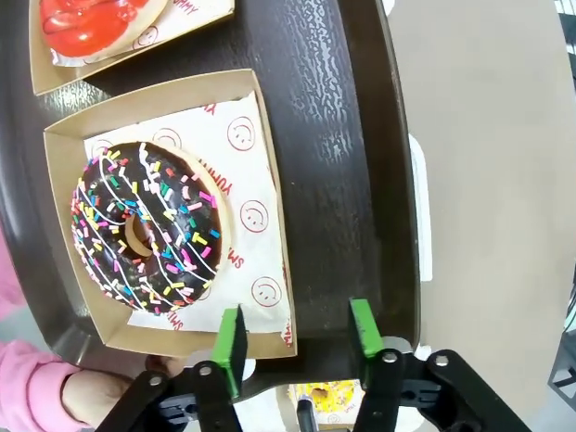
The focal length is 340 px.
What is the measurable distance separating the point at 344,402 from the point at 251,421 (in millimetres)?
170

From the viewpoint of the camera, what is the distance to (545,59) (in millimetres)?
302

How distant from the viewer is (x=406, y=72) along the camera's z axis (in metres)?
0.334

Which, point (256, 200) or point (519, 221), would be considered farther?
point (519, 221)

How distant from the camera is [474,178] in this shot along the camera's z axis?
0.353 metres

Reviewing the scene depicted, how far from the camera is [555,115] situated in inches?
12.51

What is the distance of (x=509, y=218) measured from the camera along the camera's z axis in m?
0.358

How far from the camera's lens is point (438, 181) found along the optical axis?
0.359m

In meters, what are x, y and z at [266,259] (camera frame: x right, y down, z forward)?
(-0.012, 0.025, 0.194)

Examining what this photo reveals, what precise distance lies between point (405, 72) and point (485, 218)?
0.198 m

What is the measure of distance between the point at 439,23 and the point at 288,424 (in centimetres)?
57.4

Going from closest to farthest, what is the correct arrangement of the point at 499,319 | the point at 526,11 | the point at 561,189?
the point at 526,11 → the point at 561,189 → the point at 499,319

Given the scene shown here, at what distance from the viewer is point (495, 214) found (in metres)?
0.359

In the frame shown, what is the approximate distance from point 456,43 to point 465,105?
75mm

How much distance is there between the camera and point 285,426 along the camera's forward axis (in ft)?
1.535

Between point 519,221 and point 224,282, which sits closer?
point 224,282

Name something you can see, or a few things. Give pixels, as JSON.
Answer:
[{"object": "red-glazed donut", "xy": [97, 15]}]

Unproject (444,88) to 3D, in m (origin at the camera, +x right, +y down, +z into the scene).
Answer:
(0.177, -0.144, 0.333)
